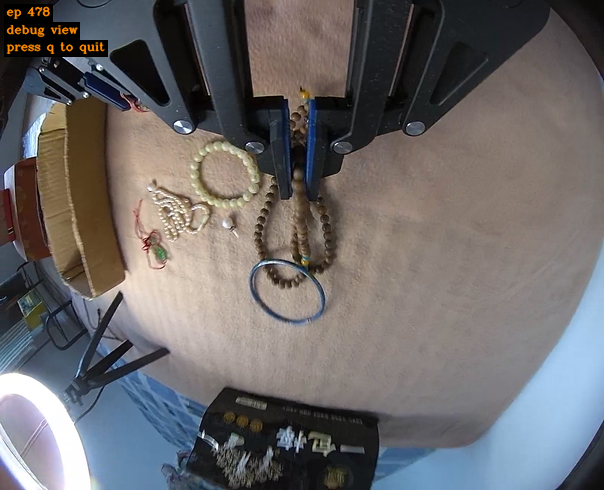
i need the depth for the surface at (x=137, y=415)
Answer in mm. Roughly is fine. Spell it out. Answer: One thousand three millimetres.
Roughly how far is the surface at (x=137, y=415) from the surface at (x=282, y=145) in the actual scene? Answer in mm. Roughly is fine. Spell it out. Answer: One thousand eight hundred seventy-six millimetres.
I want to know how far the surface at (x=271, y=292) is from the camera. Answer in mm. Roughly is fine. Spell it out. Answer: Two hundred six millimetres.
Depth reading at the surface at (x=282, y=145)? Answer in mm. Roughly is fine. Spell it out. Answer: Seventy-nine millimetres.
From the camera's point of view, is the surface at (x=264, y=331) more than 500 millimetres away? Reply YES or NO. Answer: NO.
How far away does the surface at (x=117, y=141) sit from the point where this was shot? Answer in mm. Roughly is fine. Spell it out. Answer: One hundred eighty-one millimetres.
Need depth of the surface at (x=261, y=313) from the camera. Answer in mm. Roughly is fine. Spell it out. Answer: Two hundred nineteen millimetres.
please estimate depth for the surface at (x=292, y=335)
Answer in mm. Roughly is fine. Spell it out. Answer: Two hundred twenty-one millimetres.
